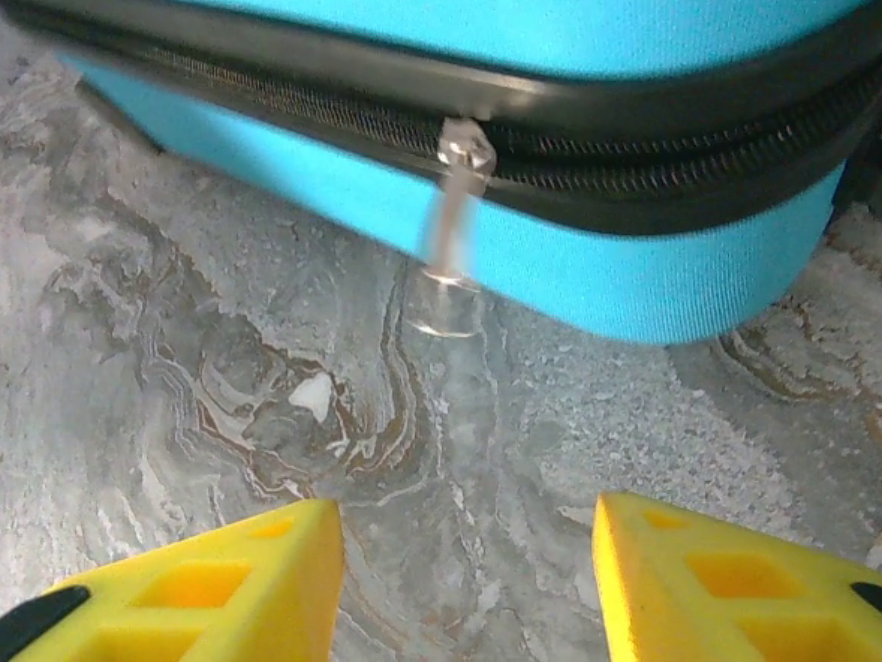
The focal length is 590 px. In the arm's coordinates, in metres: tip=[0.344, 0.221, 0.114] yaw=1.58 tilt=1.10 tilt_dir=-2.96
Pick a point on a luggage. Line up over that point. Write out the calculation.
Luggage: at (661, 116)
Going straight down, the gripper lands at: (579, 609)
Offset right in the image: about 0.045 m
Offset up in the image: about 0.063 m
Image right, in the arm's axes = (cos(yaw), sin(yaw)) = (cos(1.58), sin(1.58)) = (-0.009, 1.000)
Image up, in the arm's axes = (-sin(yaw), cos(yaw)) = (-1.000, -0.009)
Move = offset right * image right + offset up * image up = 0.045 * (-0.009, 1.000) + 0.063 * (-1.000, -0.009) = (-0.063, 0.044) m
Goal = tip + move = (0.344, 0.221) + (-0.063, 0.044) = (0.281, 0.265) m
Distance to move = sqrt((-0.063)^2 + 0.044^2) = 0.077 m
Already lined up (within 0.02 m)? 0.077 >= 0.02, so no
